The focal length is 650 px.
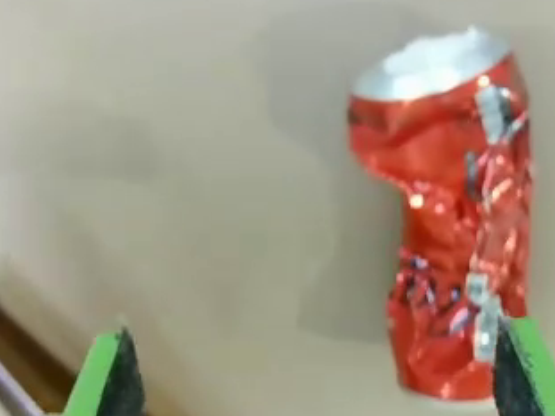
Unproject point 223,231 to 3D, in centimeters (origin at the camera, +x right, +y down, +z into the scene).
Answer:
(-2.0, 0.9, 24.4)

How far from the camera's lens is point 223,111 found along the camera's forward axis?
0.23 m

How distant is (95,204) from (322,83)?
0.10 m

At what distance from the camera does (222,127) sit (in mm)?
231

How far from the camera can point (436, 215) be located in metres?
0.20

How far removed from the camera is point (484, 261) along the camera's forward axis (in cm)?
19.6

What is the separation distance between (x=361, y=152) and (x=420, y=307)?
5.7cm

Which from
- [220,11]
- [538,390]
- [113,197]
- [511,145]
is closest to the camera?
[538,390]

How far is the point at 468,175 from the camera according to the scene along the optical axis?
7.35 inches

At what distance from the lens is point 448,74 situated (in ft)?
0.57

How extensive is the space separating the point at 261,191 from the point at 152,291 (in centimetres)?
6.1

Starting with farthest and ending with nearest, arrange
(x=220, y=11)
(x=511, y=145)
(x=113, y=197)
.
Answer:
(x=113, y=197)
(x=220, y=11)
(x=511, y=145)

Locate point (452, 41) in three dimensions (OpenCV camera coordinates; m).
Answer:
(0.051, -0.048, 0.179)

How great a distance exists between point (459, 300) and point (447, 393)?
0.03 metres

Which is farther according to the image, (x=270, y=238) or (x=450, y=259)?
(x=270, y=238)

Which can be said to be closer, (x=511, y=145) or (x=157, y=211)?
(x=511, y=145)

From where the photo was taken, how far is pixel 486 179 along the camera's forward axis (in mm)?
187

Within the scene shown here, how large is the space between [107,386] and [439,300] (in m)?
0.12

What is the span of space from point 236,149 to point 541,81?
0.375 ft

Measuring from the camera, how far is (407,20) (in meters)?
0.21

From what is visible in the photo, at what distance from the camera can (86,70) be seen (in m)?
0.23

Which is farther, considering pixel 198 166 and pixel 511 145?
pixel 198 166

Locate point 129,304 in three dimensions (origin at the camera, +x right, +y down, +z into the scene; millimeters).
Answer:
(-60, 39, 256)
